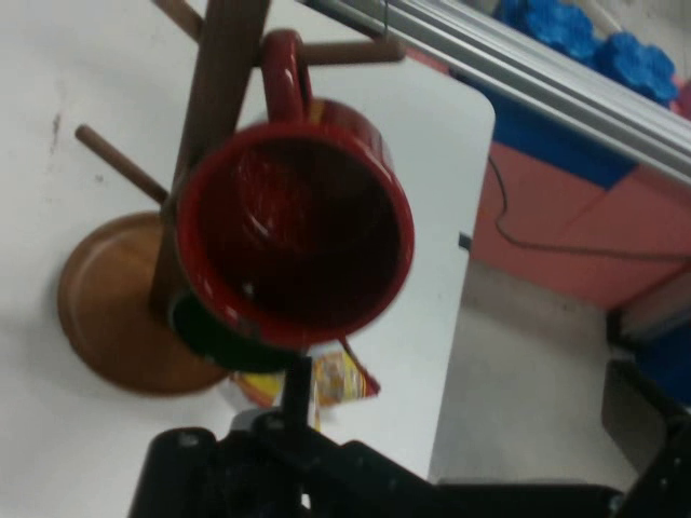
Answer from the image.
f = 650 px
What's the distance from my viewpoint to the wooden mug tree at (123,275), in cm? 49.5 cm or so.
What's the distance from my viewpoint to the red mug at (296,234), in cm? 36.2 cm or so.
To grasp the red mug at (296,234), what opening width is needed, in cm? Something like 9.2 cm.
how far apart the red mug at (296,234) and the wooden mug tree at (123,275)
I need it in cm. Somewhere around 19.5 cm.
